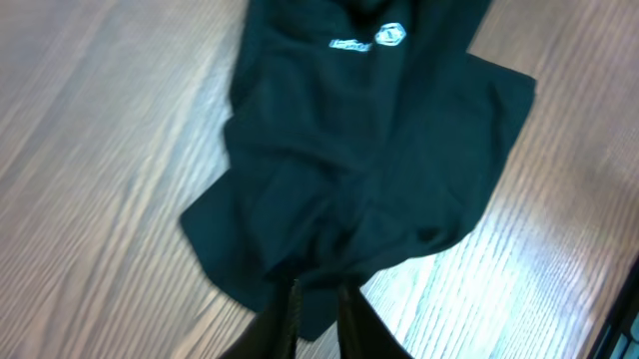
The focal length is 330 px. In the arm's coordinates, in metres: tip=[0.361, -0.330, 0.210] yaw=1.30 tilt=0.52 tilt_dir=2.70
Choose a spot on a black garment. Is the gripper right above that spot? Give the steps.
Black garment: pixel (371, 134)
Spot straight below the gripper: (297, 227)
Error right in the image ≈ 0.069 m
Error up in the image ≈ 0.090 m
Image right, in the arm's axes = (cos(yaw), sin(yaw)) = (cos(1.30), sin(1.30)) = (0.267, 0.964)
Image up, in the arm's axes = (-sin(yaw), cos(yaw)) = (-0.964, 0.267)
Move = error right * image right + error up * image up = 0.069 * (0.267, 0.964) + 0.090 * (-0.964, 0.267) = (-0.068, 0.091) m
Target = tip + move = (0.361, -0.330) + (-0.068, 0.091) = (0.293, -0.239) m
Length of the move = sqrt((-0.068)^2 + 0.091^2) = 0.114 m
Lined up (within 0.02 m)? 0.114 >= 0.02, so no
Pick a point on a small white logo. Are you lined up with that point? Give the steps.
Small white logo: pixel (391, 34)
Spot straight below the gripper: (297, 227)
Error right in the image ≈ 0.089 m
Error up in the image ≈ 0.190 m
Image right, in the arm's axes = (cos(yaw), sin(yaw)) = (cos(1.30), sin(1.30)) = (0.267, 0.964)
Image up, in the arm's axes = (-sin(yaw), cos(yaw)) = (-0.964, 0.267)
Move = error right * image right + error up * image up = 0.089 * (0.267, 0.964) + 0.190 * (-0.964, 0.267) = (-0.159, 0.137) m
Target = tip + move = (0.361, -0.330) + (-0.159, 0.137) = (0.202, -0.193) m
Length of the move = sqrt((-0.159)^2 + 0.137^2) = 0.210 m
Lined up (within 0.02 m)? 0.210 >= 0.02, so no
